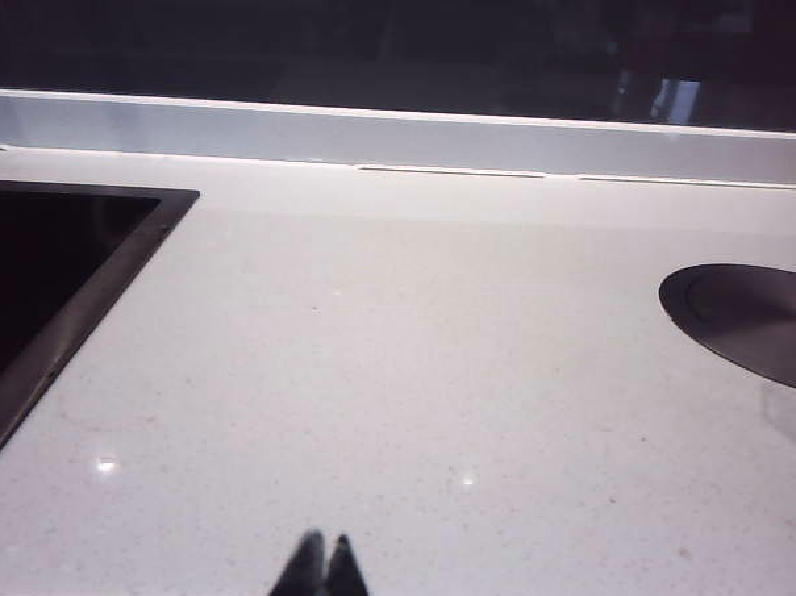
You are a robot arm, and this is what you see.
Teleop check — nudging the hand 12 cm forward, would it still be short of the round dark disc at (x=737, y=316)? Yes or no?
Yes.
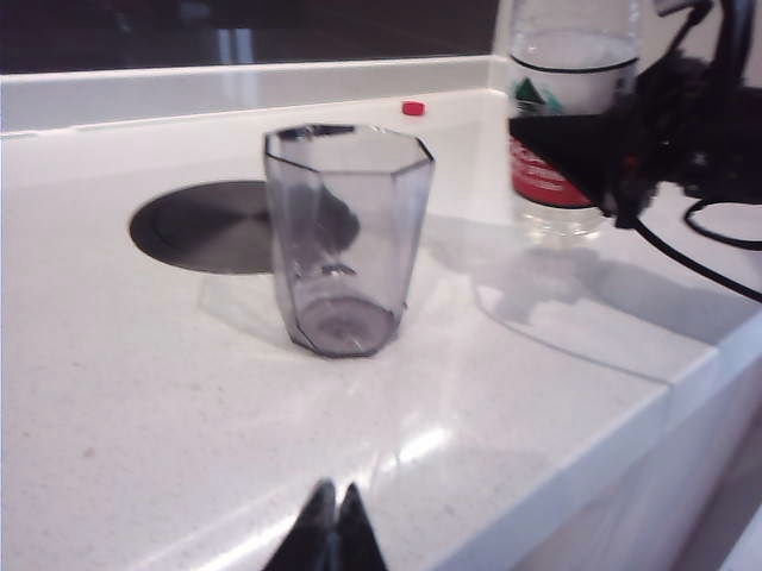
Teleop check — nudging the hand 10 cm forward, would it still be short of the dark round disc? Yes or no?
Yes.
